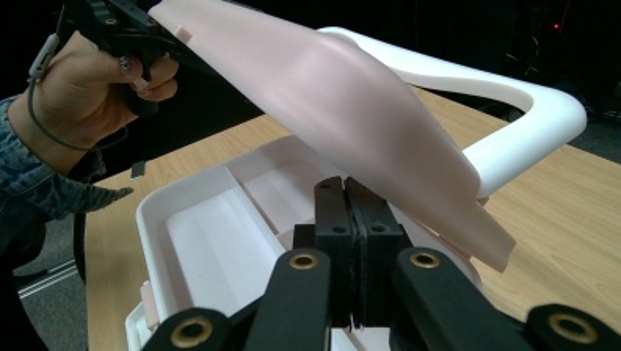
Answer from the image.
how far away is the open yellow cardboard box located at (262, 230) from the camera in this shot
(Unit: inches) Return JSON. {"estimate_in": null}
How far is the surface at (424, 195) from where the picture was taken? (Unit: inches) Return JSON. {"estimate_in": 3.6}
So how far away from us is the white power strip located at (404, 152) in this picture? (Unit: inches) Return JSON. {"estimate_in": null}
Need the closer of the surface at (334, 148) and the surface at (140, 166) to the camera. Return JSON. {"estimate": "surface at (334, 148)"}
